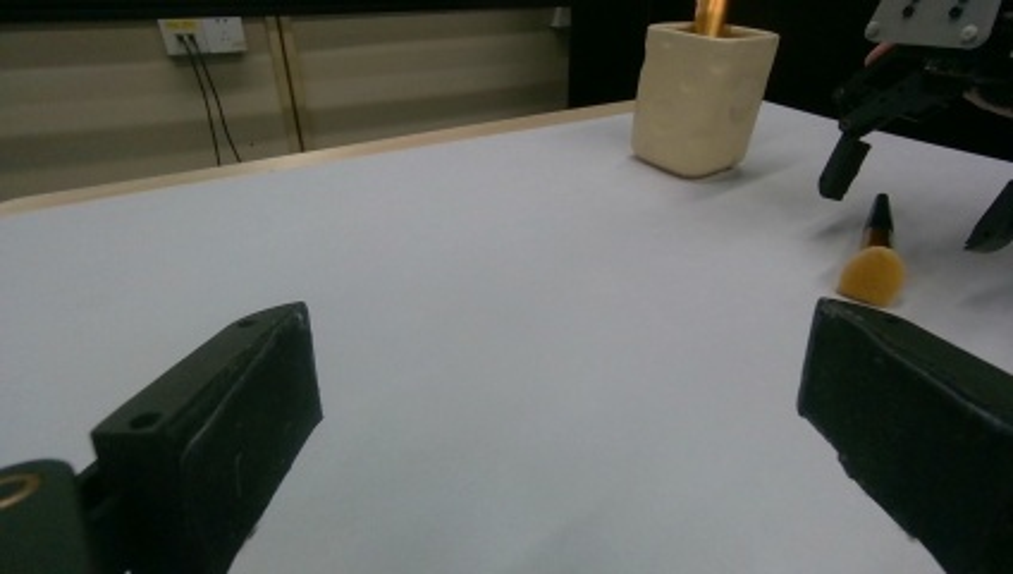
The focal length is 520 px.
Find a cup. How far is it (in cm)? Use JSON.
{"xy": [698, 101], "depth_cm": 39.4}
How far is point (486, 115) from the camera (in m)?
1.705
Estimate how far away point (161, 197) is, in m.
0.373
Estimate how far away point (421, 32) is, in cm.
146.9
